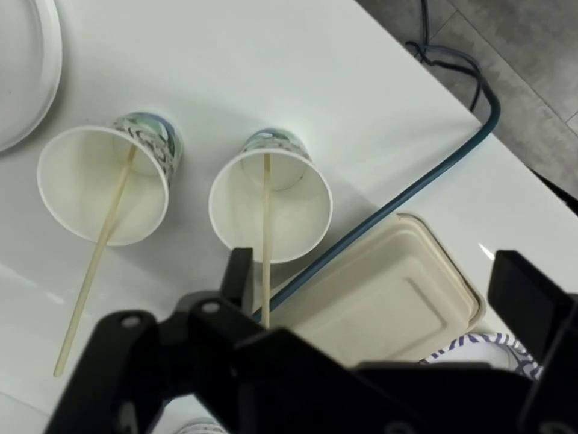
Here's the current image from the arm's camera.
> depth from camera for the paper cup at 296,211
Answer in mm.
Close to 380 mm.
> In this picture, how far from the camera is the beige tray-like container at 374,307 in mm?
395 mm.
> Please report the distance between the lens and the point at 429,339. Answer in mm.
It's about 414 mm away.
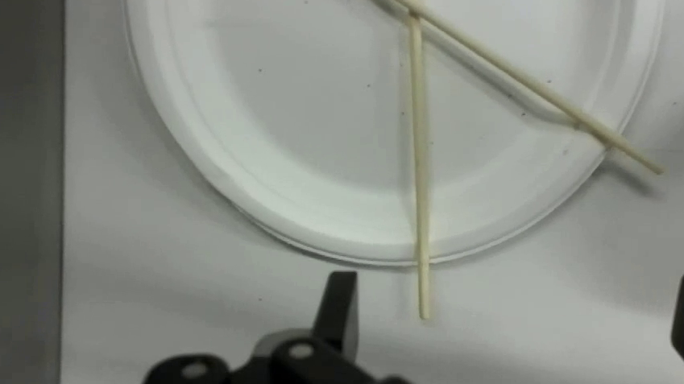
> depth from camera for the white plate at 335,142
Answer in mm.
Close to 293 mm.
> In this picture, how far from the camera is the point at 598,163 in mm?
261 mm.
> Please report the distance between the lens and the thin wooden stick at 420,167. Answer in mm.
It's about 286 mm away.
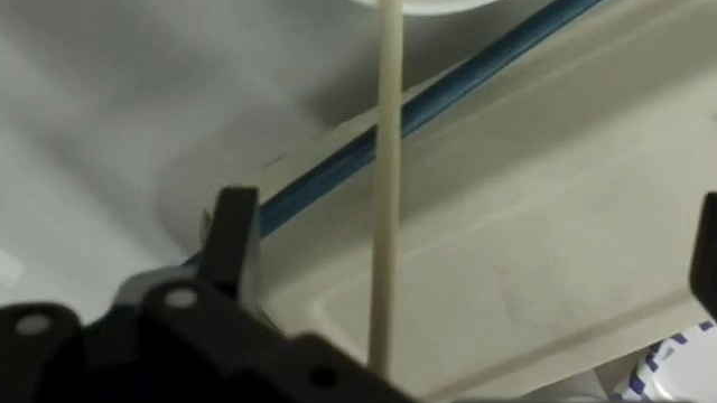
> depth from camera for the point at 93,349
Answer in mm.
Close to 112 mm.
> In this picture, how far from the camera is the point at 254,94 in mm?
340 mm.
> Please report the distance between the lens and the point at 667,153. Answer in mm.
It's about 278 mm away.
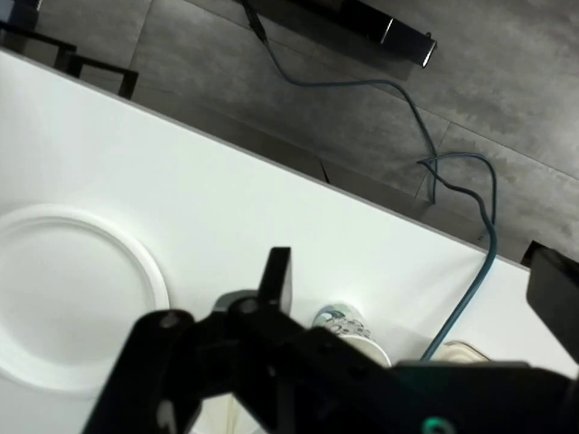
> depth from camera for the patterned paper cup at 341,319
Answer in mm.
Close to 454 mm.
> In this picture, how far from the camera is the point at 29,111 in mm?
479 mm.
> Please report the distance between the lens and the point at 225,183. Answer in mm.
It's about 488 mm away.
